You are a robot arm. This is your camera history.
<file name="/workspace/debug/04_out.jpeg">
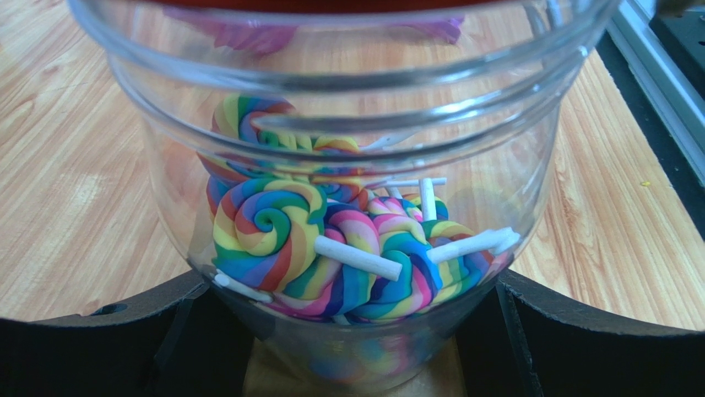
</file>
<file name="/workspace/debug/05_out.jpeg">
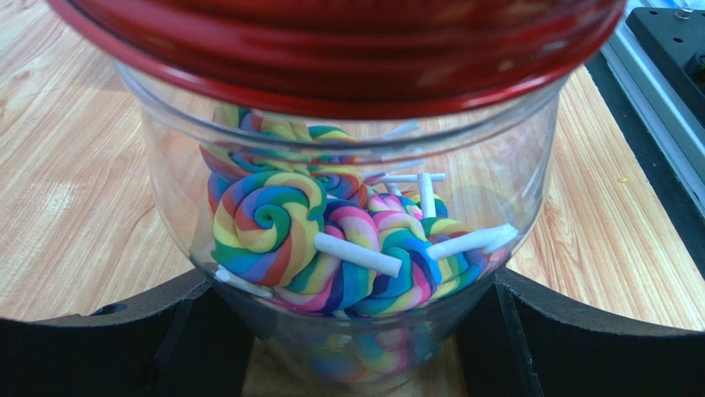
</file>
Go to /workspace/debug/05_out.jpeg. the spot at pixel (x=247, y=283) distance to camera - 7.3 cm
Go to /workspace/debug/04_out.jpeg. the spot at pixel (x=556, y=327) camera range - 6.6 cm
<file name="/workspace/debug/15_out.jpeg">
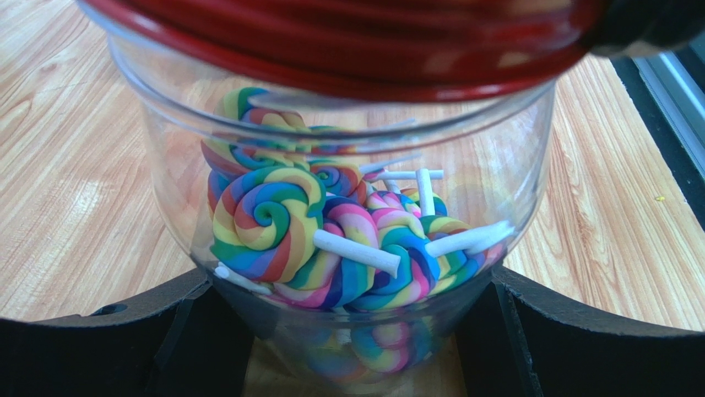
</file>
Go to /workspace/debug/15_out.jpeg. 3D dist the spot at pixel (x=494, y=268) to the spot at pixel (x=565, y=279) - 6.7 cm
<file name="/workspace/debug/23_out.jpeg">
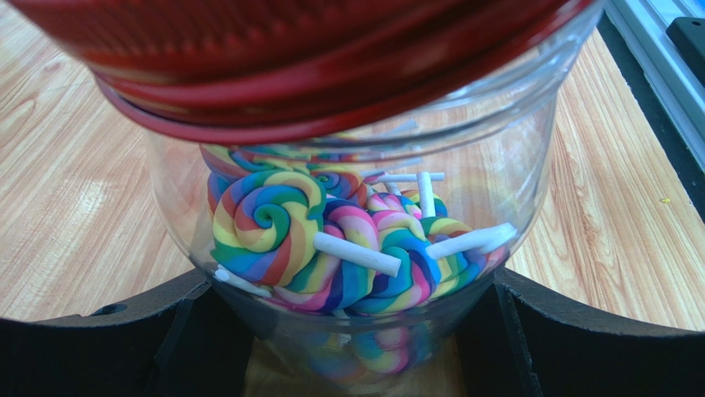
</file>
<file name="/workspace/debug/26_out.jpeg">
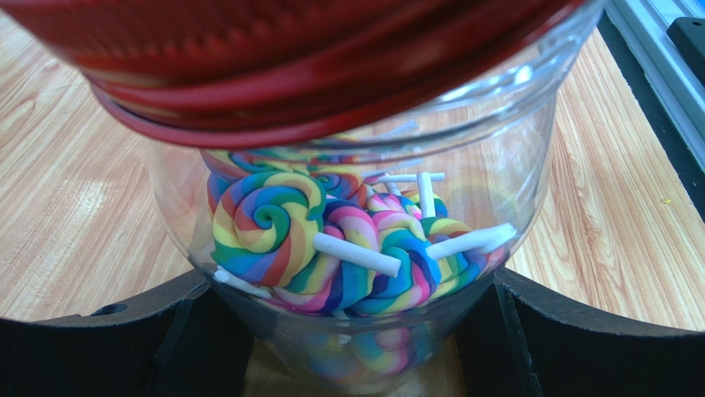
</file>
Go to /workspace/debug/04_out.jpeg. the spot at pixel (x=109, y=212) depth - 16.5 cm
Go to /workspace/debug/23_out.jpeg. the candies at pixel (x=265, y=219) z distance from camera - 7.6 cm
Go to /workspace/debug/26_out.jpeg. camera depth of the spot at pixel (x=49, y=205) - 16.2 cm
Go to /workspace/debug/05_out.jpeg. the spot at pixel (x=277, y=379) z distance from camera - 12.5 cm
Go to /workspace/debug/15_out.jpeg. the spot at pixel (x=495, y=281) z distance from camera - 9.8 cm
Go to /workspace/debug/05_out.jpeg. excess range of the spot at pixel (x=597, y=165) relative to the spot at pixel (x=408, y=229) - 11.7 cm
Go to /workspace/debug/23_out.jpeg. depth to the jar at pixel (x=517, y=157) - 18.8 cm
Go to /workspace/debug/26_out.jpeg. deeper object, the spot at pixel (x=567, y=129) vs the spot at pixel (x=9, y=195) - the spot at pixel (x=567, y=129)
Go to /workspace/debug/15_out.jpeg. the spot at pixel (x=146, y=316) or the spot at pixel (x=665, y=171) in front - the spot at pixel (x=146, y=316)
